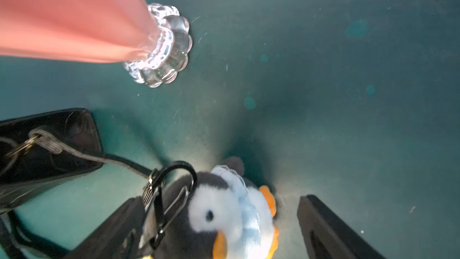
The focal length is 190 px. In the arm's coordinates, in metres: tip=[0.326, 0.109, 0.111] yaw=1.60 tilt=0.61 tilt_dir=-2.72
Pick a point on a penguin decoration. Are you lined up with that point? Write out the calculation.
Penguin decoration: at (219, 241)
Where the gripper would land if lowered vertically: (237, 191)
Error right in the image ≈ -0.008 m
Error up in the image ≈ -0.022 m
Image right, in the arm's axes = (cos(yaw), sin(yaw)) = (cos(1.60), sin(1.60)) = (-0.029, 1.000)
Image up, in the arm's axes = (-sin(yaw), cos(yaw)) = (-1.000, -0.029)
Move = error right × image right + error up × image up = -0.008 × (-0.029, 1.000) + (-0.022) × (-1.000, -0.029) = (0.022, -0.007) m
Goal = tip + move = (0.326, 0.109) + (0.022, -0.007) = (0.348, 0.102) m
Distance to move = √(0.022² + (-0.007)²) = 0.023 m
Lined up (within 0.02 m)? 0.023 ≥ 0.02, so no
